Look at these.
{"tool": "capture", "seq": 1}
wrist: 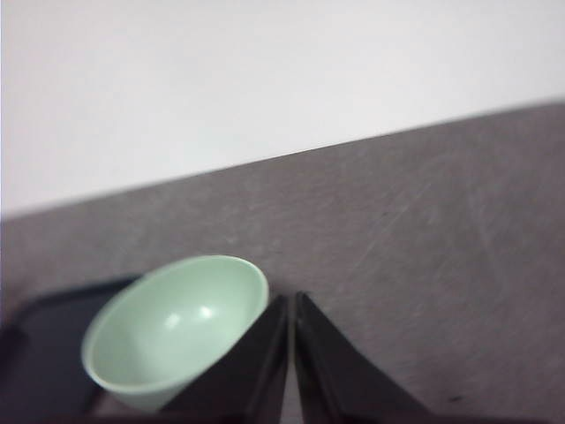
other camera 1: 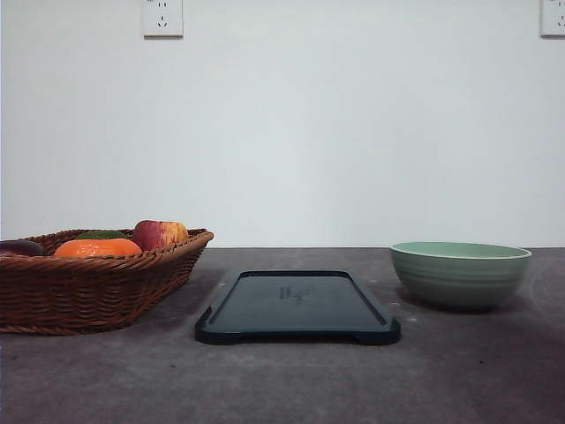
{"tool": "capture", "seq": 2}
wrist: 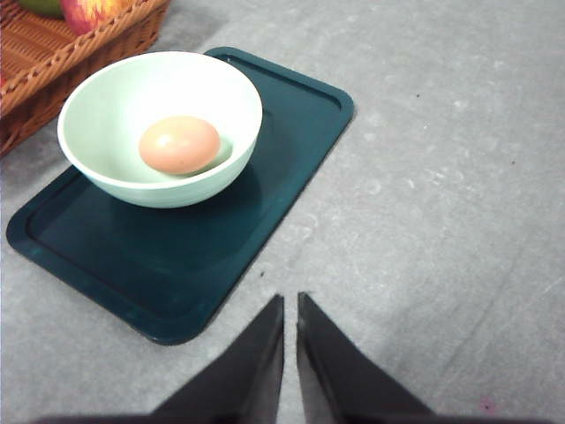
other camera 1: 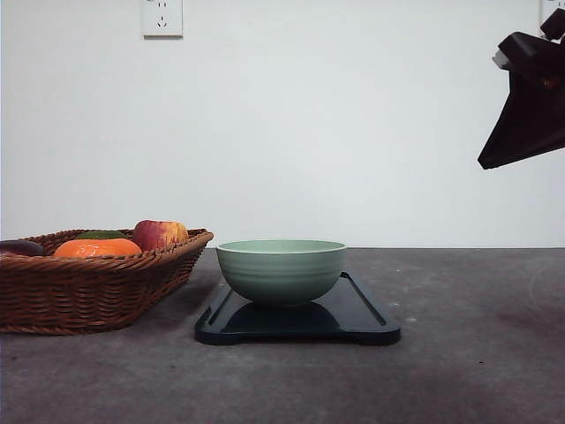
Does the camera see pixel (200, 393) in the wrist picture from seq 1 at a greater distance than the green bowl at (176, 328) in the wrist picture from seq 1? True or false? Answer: false
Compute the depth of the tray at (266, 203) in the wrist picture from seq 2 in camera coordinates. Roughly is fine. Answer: ~307 mm
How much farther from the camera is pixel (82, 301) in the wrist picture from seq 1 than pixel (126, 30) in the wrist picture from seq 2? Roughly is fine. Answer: 61 mm
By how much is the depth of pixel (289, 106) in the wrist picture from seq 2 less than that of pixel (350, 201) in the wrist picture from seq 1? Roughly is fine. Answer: 135 mm
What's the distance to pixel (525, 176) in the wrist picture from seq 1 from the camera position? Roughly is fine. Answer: ~474 mm
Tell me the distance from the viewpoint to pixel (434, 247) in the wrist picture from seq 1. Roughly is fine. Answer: ~387 mm
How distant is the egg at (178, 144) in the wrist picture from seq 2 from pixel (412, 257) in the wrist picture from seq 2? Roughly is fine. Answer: ~185 mm
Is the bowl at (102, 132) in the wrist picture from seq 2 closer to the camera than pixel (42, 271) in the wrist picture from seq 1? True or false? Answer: true
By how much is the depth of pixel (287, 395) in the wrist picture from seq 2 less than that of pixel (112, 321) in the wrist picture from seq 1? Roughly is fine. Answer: 77 mm
